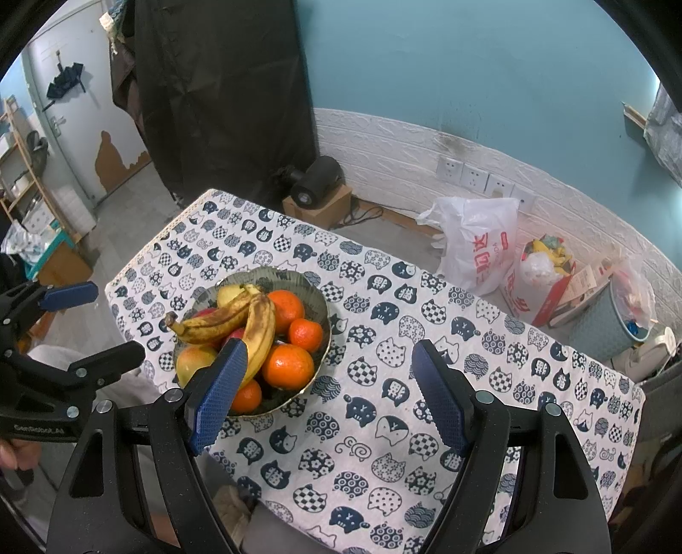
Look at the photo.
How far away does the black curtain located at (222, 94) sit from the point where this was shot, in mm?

The camera is 564mm from the black curtain located at (222, 94).

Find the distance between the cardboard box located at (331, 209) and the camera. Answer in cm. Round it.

98cm.

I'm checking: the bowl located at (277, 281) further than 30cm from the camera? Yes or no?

yes

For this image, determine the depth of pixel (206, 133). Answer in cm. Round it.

61cm.

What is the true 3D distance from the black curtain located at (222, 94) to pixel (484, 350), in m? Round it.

The distance is about 0.85m.

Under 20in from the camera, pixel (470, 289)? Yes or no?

no

